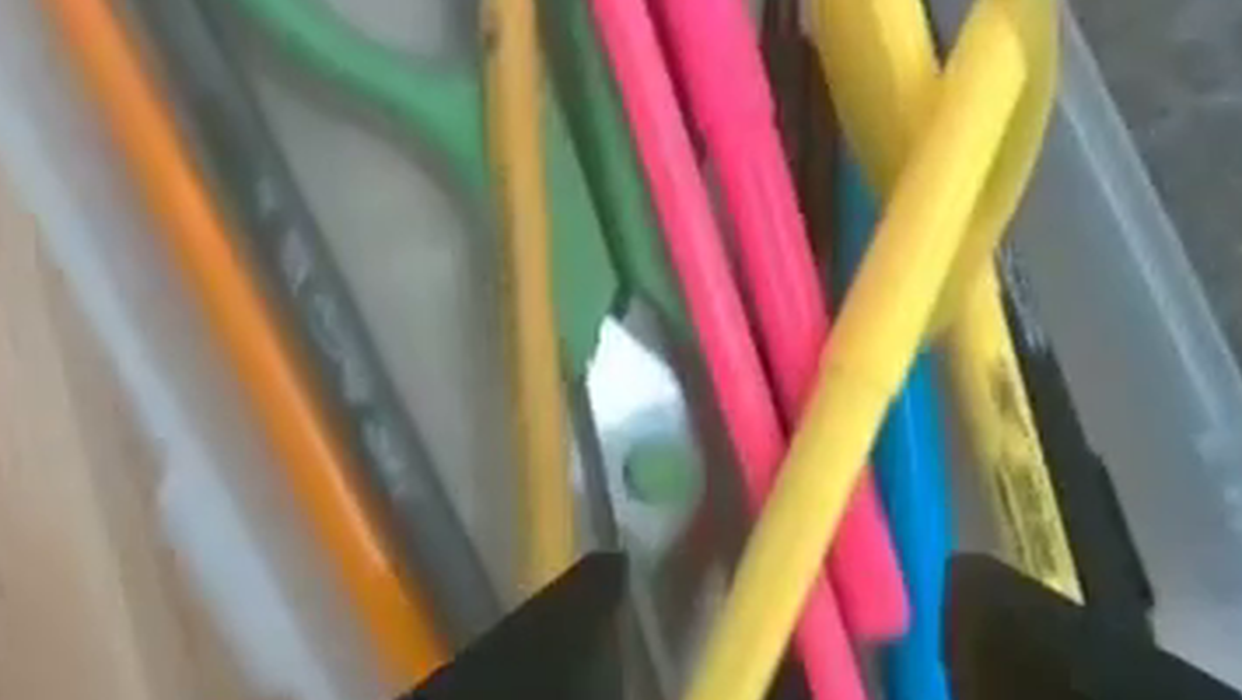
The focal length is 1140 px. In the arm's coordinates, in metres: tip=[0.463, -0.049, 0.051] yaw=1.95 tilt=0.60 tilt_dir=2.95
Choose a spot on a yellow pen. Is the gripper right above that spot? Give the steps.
Yellow pen: pixel (544, 488)
Where the gripper would land: (608, 584)
Offset right in the image ~ -0.014 m
Offset up in the image ~ 0.013 m
Image right, in the arm's axes = (cos(yaw), sin(yaw)) = (cos(1.95), sin(1.95)) = (-0.370, 0.929)
Image up, in the arm's axes = (-sin(yaw), cos(yaw)) = (-0.929, -0.370)
Move = offset right * image right + offset up * image up = -0.014 * (-0.370, 0.929) + 0.013 * (-0.929, -0.370) = (-0.007, -0.018) m
New position = tip + move = (0.463, -0.049) + (-0.007, -0.018) = (0.456, -0.067) m
Length of the move = sqrt((-0.007)**2 + (-0.018)**2) = 0.019 m
Lined up (within 0.02 m)? 0.019 < 0.02, so yes
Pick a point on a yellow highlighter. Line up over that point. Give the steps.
Yellow highlighter: pixel (953, 197)
Where the gripper would land: (608, 584)
Offset right in the image ~ 0.037 m
Offset up in the image ~ 0.052 m
Image right, in the arm's axes = (cos(yaw), sin(yaw)) = (cos(1.95), sin(1.95)) = (-0.370, 0.929)
Image up, in the arm's axes = (-sin(yaw), cos(yaw)) = (-0.929, -0.370)
Move = offset right * image right + offset up * image up = 0.037 * (-0.370, 0.929) + 0.052 * (-0.929, -0.370) = (-0.062, 0.015) m
New position = tip + move = (0.463, -0.049) + (-0.062, 0.015) = (0.401, -0.034) m
Length of the move = sqrt((-0.062)**2 + 0.015**2) = 0.064 m
Lined up before moving (within 0.02 m)? 0.064 >= 0.02, so no
